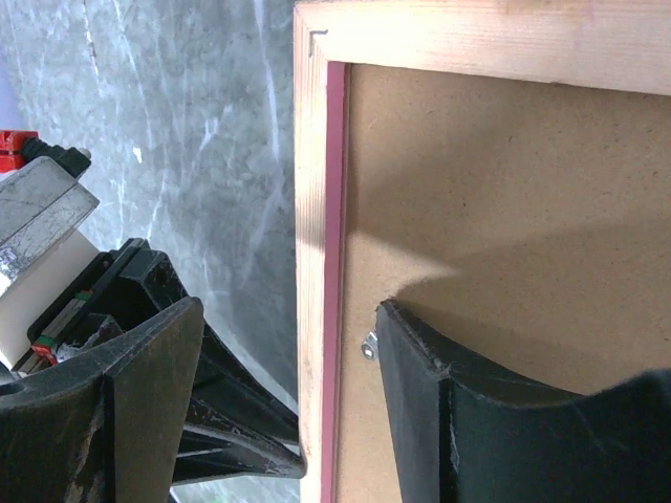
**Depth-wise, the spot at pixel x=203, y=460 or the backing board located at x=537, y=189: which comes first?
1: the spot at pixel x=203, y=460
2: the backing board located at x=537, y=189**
2

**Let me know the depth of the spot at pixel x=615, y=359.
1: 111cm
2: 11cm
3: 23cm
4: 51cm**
2

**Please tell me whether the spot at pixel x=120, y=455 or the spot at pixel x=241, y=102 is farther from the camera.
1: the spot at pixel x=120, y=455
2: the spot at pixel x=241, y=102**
2

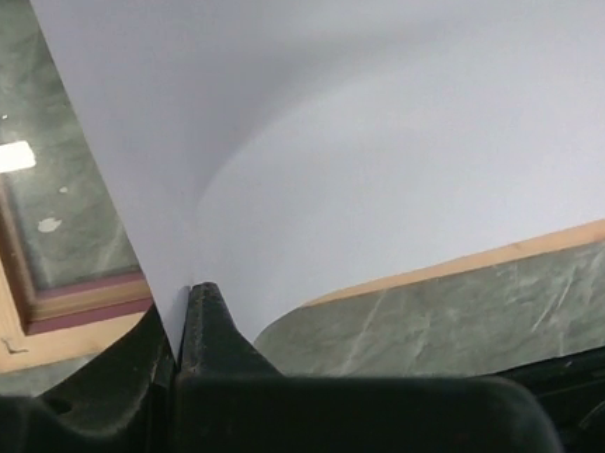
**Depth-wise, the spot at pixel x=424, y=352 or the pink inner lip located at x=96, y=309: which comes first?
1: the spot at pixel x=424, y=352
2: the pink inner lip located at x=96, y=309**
2

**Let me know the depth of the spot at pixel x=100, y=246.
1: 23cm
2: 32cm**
1

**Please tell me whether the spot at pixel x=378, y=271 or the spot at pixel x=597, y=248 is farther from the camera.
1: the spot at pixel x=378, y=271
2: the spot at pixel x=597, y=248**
2

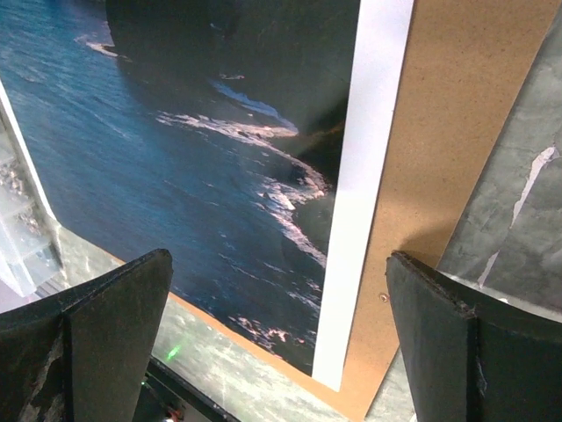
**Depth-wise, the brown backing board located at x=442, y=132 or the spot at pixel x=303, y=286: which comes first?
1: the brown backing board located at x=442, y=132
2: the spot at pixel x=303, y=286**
1

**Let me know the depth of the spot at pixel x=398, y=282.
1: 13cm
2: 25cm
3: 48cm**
1

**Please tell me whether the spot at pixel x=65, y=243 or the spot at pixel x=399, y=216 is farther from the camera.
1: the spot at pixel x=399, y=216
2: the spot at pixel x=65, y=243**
2

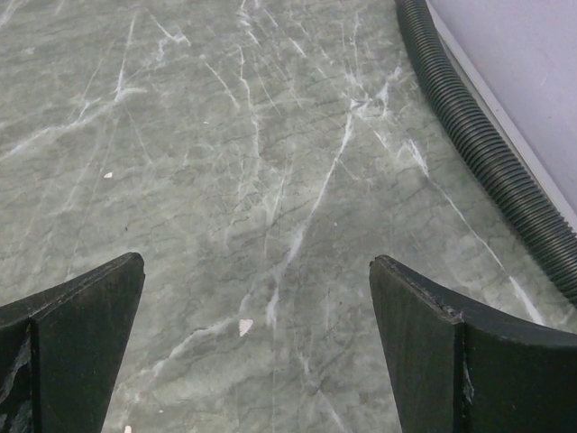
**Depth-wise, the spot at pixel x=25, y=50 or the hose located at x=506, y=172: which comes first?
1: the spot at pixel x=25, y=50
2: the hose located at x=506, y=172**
2

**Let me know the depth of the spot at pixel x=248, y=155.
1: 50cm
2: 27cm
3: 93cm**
2

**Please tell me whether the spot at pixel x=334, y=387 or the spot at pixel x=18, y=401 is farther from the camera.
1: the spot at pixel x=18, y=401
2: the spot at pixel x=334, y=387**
2

